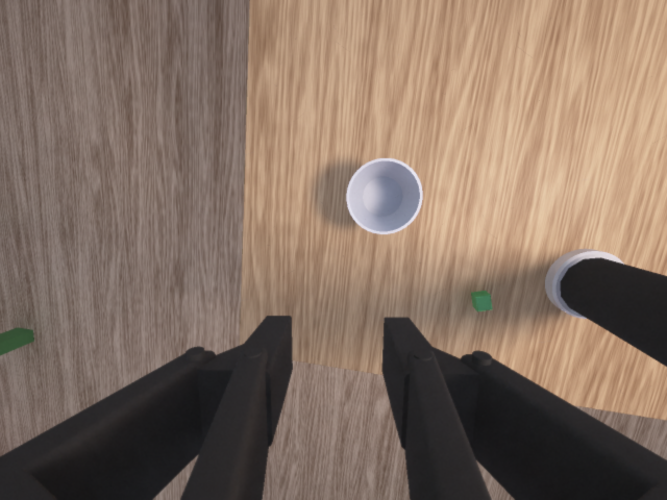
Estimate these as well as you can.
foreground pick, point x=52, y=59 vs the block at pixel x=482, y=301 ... the block at pixel x=482, y=301
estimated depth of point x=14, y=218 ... 1.49 m
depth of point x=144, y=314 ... 1.49 m
